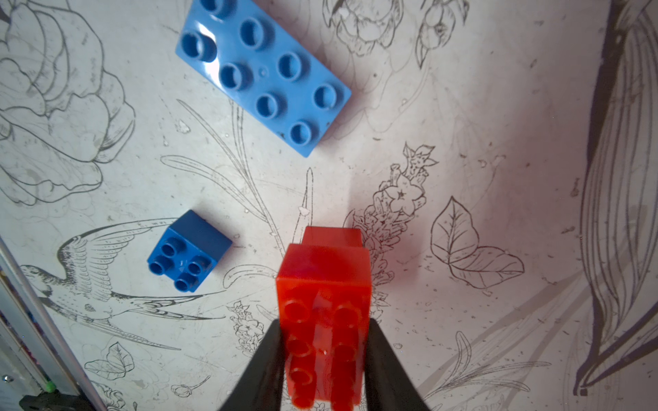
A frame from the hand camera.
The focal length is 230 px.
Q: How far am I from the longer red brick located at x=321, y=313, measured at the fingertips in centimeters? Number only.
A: 2.2
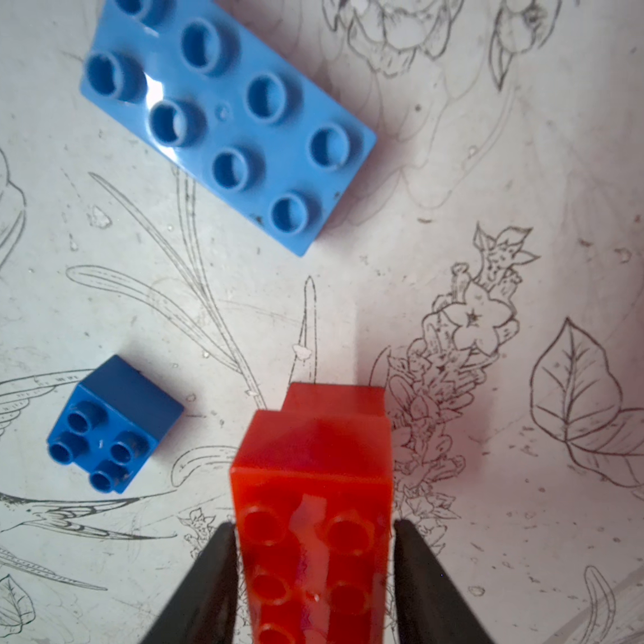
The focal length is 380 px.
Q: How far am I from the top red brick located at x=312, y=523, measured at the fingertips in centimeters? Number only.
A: 2.3
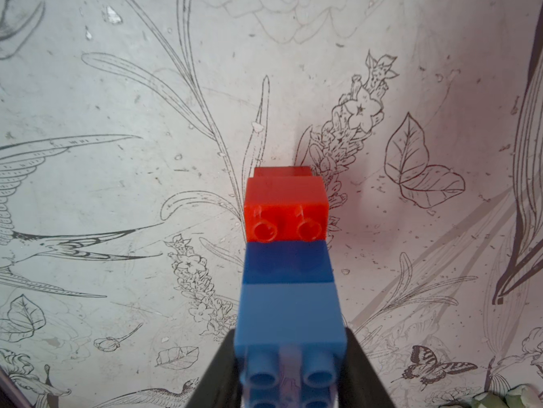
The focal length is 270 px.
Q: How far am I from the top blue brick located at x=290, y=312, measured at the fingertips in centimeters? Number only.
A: 1.7
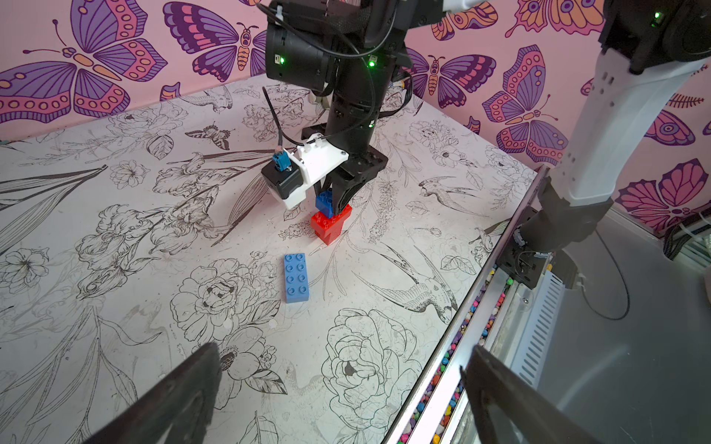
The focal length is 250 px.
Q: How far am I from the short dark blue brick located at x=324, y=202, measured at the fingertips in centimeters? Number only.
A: 28.3
